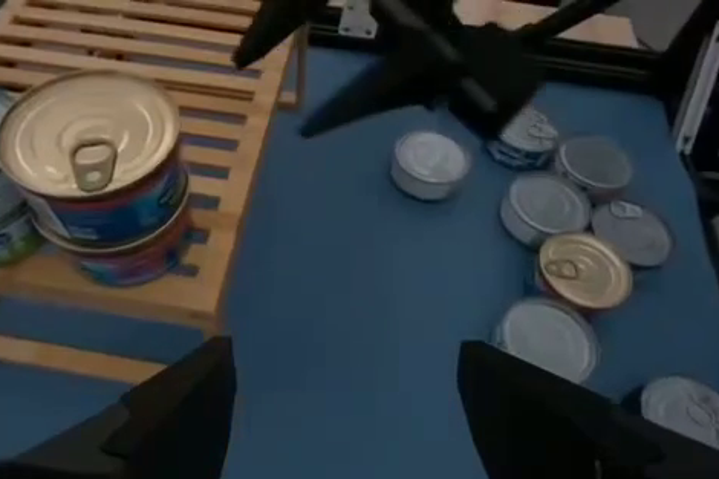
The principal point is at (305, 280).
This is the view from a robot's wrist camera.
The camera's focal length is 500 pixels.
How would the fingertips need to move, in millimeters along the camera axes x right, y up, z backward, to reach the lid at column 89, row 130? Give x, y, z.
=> (-112, 90, -125)
